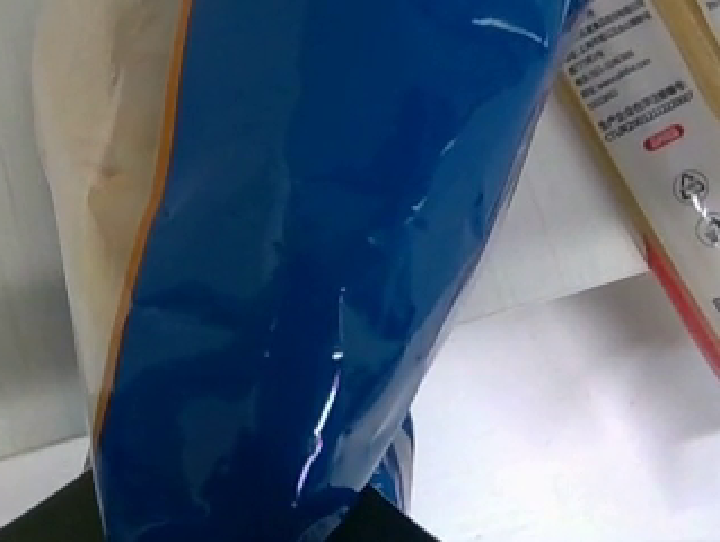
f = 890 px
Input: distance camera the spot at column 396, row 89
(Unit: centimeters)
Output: 7.5 cm, roughly.
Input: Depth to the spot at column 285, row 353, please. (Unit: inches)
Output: The depth is 2.9 in.
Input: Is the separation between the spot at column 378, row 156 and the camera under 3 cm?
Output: no
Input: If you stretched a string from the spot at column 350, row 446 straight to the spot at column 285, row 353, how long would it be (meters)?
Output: About 0.011 m.
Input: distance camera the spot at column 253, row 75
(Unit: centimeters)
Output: Maybe 7.5 cm.
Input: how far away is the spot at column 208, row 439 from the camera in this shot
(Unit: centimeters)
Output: The spot at column 208, row 439 sits about 7.3 cm away.
